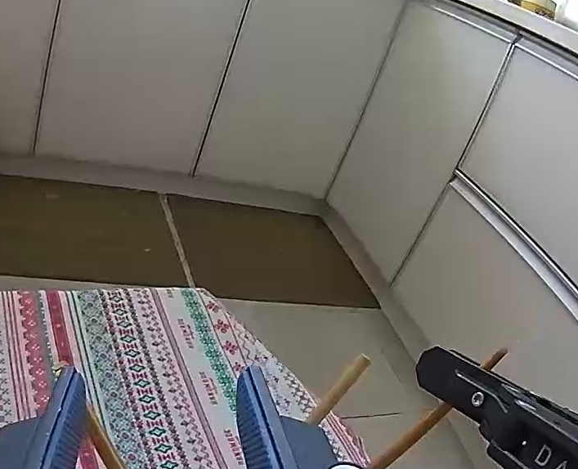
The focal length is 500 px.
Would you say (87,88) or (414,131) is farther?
(414,131)

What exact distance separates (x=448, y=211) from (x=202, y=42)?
25.63 inches

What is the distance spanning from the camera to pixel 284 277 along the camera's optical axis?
1207 mm

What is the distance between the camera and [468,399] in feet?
0.590

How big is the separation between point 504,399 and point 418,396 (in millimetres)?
943

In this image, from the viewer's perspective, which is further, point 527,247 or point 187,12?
point 187,12

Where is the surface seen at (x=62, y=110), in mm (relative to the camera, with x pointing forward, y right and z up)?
(1039, -502, 290)

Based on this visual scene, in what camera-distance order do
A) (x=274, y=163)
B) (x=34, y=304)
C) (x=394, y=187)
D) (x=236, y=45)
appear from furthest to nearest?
1. (x=274, y=163)
2. (x=394, y=187)
3. (x=236, y=45)
4. (x=34, y=304)

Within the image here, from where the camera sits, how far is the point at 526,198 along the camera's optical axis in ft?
2.871

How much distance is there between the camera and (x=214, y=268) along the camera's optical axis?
1126mm

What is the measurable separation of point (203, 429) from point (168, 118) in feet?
2.859

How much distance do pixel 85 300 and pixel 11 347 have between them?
0.335 ft

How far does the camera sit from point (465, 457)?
93.5cm

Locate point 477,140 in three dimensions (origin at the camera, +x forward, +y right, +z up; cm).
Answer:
(99.0, 40.1, 19.4)

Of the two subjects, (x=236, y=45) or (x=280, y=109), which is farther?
(x=280, y=109)

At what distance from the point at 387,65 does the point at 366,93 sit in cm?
9.8

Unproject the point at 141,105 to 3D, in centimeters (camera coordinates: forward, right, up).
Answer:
(111.0, -33.3, 30.3)

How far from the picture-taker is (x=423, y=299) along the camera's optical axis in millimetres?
1087

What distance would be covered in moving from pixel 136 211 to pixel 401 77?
744 mm

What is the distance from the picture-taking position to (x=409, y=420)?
0.961 meters

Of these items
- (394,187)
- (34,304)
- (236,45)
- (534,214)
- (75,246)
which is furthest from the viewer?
(394,187)

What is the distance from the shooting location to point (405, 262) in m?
1.156

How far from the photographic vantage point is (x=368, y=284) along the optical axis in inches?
52.13
